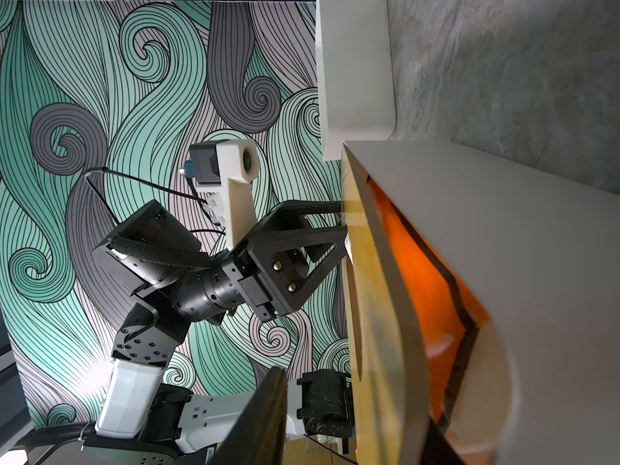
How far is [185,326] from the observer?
31.0 centimetres

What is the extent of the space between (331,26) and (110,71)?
1.989 ft

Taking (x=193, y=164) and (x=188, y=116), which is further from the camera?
(x=188, y=116)

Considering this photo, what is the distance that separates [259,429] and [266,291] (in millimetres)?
156

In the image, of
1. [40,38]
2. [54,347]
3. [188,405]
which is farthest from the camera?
[54,347]

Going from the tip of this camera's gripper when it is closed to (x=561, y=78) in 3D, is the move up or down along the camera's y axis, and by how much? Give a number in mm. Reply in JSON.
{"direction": "up", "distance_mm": 113}

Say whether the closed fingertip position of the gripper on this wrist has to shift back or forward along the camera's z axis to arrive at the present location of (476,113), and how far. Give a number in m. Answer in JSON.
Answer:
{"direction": "forward", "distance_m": 0.068}

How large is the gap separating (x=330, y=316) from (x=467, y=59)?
0.705m

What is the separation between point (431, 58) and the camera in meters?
0.215

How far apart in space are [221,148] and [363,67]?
0.776ft

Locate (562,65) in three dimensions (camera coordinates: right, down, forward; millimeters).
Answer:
(110, -68, 105)

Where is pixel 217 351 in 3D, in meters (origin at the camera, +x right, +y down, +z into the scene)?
(-0.267, 0.325, 0.792)

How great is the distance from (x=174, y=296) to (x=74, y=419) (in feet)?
2.910

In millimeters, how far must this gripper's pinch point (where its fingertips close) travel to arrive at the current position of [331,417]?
405

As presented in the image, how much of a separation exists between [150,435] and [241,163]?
436 mm

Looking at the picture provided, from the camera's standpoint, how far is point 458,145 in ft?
0.602

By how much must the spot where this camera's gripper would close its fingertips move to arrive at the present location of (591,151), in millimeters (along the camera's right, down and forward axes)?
(106, -80, 2)

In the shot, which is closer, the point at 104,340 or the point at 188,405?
the point at 188,405

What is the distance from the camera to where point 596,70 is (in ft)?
0.303

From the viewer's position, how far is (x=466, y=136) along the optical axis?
178 millimetres

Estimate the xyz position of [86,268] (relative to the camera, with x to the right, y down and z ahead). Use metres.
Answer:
(-0.595, 0.090, 0.744)

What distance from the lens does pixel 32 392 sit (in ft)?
2.642

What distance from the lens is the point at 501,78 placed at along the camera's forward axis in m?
0.138

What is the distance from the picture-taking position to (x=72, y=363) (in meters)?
0.793

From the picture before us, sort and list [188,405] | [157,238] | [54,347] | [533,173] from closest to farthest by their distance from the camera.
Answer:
[533,173] → [157,238] → [188,405] → [54,347]

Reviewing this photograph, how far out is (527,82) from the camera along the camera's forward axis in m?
0.123

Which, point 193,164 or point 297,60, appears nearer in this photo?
point 193,164
